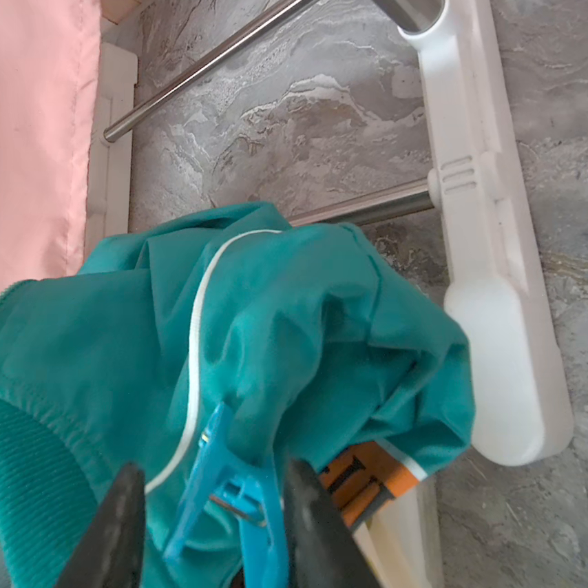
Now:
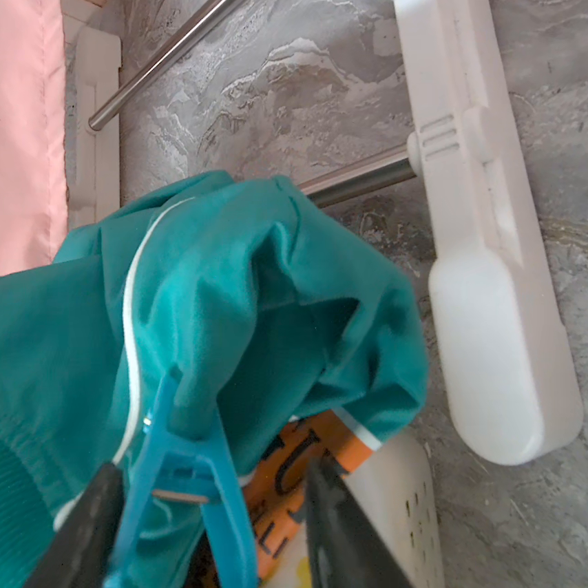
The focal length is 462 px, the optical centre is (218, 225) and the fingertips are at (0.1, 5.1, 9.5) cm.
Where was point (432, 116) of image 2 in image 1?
[452, 156]
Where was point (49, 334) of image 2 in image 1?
[100, 340]
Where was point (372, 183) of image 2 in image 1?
[388, 212]
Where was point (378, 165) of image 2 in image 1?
[396, 196]
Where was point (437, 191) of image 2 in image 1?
[454, 222]
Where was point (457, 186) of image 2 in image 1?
[474, 220]
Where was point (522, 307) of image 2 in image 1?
[528, 329]
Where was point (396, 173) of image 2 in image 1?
[413, 204]
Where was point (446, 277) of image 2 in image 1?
[460, 301]
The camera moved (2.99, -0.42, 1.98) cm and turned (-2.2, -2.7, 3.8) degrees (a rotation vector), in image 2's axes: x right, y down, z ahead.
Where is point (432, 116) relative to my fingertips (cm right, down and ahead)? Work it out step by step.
Same point in image 1: (452, 156)
Lens distortion: small
Corrected for the turn = (452, 156) rotated by (2.2, 2.7, -3.8) degrees = (476, 119)
Disparity in x = 476 − 432 = 44 px
Pixels from centre = 476 − 218 = 258 px
Depth = (focal length × move right − pixels from centre × move ahead) ÷ disparity = (462 × 2.99 − 258 × 1.98) ÷ 44 = (1381.38 − 510.84) ÷ 44 = 870.54 ÷ 44 = 19.8 cm
Right of the camera ≈ 9.2 cm
Down from the camera ≈ -4.4 cm
From the fingertips = (right, down, depth) − fingertips = (9.2, -4.4, 19.8) − (0.1, 5.1, 9.5) = (9.1, -9.5, 10.3) cm
Would closing now pinch that exact spot? no
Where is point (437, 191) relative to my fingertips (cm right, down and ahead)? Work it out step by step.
Same point in image 1: (454, 222)
Lens distortion: small
Corrected for the turn = (454, 222) rotated by (2.2, 2.7, -3.8) degrees = (481, 187)
Disparity in x = 481 − 437 = 44 px
Pixels from centre = 481 − 218 = 263 px
Depth = (focal length × move right − pixels from centre × move ahead) ÷ disparity = (462 × 2.99 − 263 × 1.98) ÷ 44 = (1381.38 − 520.74) ÷ 44 = 860.64 ÷ 44 = 19.6 cm
Right of the camera = (x − centre x) × depth ÷ focal length = (437 − 218) × 19.6 ÷ 462 = 9.3 cm
Down from the camera = (y − centre y) × depth ÷ focal length = (191 − 225) × 19.6 ÷ 462 = -1.4 cm
From the fingertips = (right, down, depth) − fingertips = (9.3, -1.4, 19.6) − (0.1, 5.1, 9.5) = (9.2, -6.5, 10.1) cm
Would closing now pinch that exact spot? no
